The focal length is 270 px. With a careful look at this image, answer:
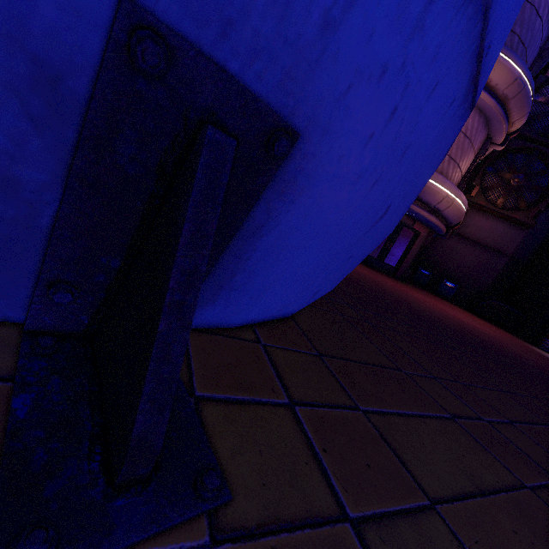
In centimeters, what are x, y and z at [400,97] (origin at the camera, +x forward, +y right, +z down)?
(100, 46, -65)

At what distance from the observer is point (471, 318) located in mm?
11883

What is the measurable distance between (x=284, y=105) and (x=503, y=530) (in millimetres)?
1746

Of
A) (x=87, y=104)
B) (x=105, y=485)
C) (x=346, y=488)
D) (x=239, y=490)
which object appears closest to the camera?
(x=87, y=104)

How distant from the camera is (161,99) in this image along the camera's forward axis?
58 cm

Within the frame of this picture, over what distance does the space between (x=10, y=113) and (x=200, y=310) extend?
893 millimetres

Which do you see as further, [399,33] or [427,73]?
[427,73]

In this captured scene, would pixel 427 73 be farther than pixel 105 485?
Yes

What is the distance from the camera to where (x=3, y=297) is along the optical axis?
2.76ft

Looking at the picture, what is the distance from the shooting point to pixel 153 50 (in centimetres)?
51

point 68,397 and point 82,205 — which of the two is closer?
point 82,205

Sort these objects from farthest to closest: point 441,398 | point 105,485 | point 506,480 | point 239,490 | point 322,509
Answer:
1. point 441,398
2. point 506,480
3. point 322,509
4. point 239,490
5. point 105,485

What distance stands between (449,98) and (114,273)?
1.59 m

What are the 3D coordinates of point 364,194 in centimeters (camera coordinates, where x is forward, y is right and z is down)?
(122, 40, -36)

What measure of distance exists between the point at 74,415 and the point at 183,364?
0.42 meters

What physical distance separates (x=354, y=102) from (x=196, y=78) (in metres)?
0.55

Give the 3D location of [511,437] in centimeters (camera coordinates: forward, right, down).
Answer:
(196, 169, 116)

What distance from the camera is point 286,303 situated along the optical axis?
5.60ft

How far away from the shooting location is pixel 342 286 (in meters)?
4.62

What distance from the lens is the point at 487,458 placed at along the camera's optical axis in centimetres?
154

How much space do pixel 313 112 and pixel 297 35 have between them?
0.63 ft

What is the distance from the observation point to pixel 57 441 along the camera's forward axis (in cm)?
67

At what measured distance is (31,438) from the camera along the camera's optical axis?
647 millimetres
